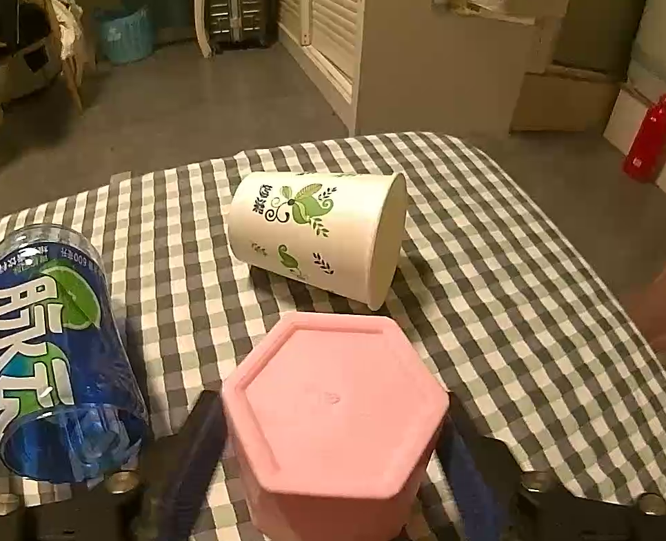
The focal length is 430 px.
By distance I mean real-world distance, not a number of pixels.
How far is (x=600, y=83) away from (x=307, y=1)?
1.292 metres

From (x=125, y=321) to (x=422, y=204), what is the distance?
21.2 centimetres

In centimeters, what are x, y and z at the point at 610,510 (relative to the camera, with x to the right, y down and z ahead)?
(5.5, 4.6, 6.1)

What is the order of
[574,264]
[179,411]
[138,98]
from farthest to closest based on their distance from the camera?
1. [138,98]
2. [574,264]
3. [179,411]

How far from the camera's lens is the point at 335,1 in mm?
1313

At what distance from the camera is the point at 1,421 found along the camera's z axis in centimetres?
10.8

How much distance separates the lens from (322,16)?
150.7cm

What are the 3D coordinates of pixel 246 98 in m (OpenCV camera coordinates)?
(-0.346, -0.697, 1.597)

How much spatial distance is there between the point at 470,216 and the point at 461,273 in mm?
57

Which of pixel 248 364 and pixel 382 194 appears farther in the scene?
pixel 382 194

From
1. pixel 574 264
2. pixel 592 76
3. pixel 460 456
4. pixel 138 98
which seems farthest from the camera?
pixel 138 98

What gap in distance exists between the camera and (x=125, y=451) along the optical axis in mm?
157

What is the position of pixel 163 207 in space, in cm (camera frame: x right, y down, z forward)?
(-12.1, -4.6, 28.5)

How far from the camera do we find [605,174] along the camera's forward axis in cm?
136.8

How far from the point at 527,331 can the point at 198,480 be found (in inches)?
7.98

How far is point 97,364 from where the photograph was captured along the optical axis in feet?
0.462

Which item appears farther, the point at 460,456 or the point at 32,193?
the point at 32,193

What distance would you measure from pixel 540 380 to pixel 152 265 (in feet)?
0.774

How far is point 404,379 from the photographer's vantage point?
0.098m

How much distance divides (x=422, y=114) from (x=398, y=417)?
135.7 centimetres

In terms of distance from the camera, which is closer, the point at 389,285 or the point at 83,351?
the point at 83,351

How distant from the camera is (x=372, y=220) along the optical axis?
185 mm

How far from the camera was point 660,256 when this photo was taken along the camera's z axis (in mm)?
1077
